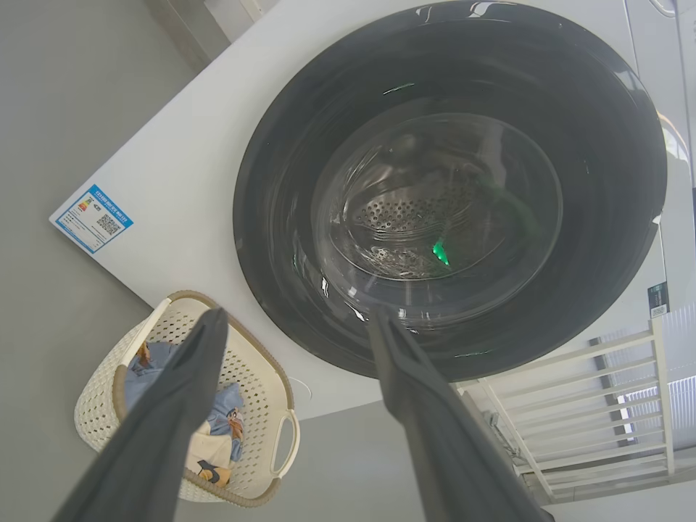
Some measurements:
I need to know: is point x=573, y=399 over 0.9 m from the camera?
yes
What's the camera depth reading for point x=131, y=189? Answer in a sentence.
Point x=131, y=189 is at a depth of 0.41 m.
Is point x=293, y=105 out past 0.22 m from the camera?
yes
